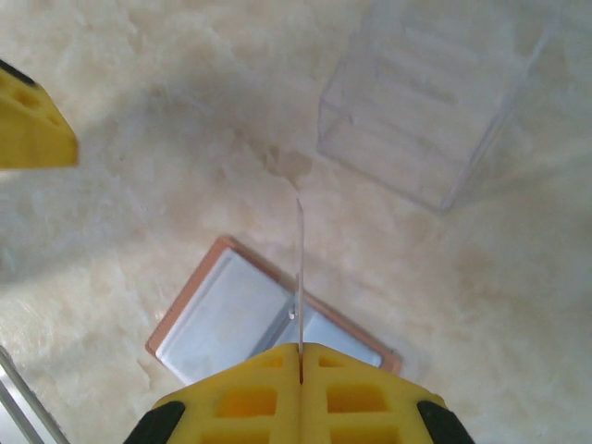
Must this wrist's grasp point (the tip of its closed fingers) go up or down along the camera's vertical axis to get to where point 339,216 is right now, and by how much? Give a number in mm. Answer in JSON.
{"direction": "up", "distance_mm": 42}

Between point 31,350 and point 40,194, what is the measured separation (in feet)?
0.46

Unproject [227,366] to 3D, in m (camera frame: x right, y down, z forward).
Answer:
(-0.048, 0.098, 0.252)

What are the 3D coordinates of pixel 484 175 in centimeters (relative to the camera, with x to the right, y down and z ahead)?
(12.9, -3.5, 24.7)

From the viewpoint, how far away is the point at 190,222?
29.5cm

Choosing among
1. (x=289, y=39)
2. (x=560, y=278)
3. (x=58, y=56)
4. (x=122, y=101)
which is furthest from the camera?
(x=58, y=56)

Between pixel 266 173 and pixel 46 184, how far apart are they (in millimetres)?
218

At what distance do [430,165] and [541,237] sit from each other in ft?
0.28

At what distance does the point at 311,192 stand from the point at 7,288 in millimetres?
289

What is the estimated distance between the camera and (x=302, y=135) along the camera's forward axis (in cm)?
28.6

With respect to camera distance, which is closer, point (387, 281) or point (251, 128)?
point (387, 281)

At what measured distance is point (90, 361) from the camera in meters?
0.29

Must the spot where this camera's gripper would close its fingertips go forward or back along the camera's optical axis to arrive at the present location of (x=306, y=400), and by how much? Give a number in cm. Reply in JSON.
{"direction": "back", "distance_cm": 2.9}

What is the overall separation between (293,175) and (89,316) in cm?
20.6

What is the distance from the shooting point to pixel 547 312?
22.3 centimetres

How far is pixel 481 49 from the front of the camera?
0.27 metres

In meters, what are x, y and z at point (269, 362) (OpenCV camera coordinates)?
(-0.006, 0.030, 0.081)

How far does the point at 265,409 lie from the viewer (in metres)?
0.07

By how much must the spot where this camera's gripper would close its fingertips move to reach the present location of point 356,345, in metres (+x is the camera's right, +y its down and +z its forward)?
(0.040, 0.045, 0.150)

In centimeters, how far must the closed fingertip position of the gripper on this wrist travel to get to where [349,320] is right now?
16.4

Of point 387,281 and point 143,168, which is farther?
point 143,168

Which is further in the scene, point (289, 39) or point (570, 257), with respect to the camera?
point (289, 39)

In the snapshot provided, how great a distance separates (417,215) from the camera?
253 mm

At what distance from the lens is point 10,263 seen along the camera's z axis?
0.33 m

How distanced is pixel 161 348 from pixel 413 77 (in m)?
0.28

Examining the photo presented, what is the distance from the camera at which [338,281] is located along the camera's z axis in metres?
0.26

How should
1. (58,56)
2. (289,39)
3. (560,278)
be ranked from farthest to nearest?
(58,56) > (289,39) > (560,278)
